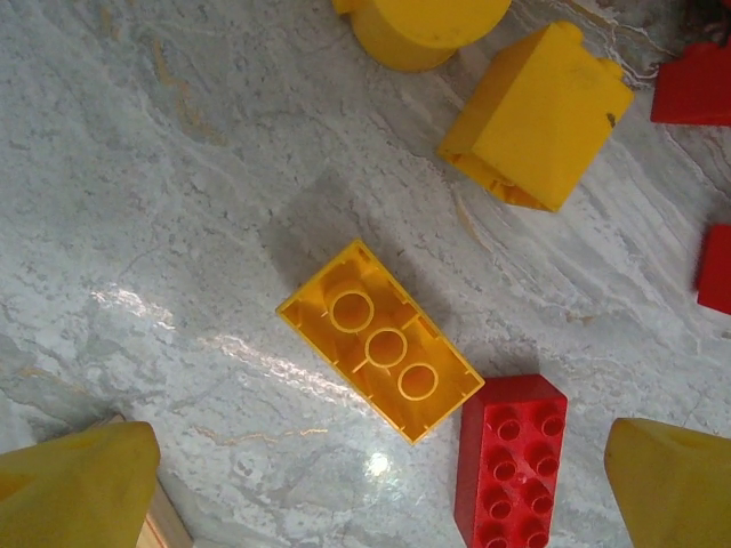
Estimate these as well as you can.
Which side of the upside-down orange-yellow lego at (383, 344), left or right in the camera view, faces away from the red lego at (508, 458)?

Left

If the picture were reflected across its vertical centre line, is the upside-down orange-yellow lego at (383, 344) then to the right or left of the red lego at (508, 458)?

Right

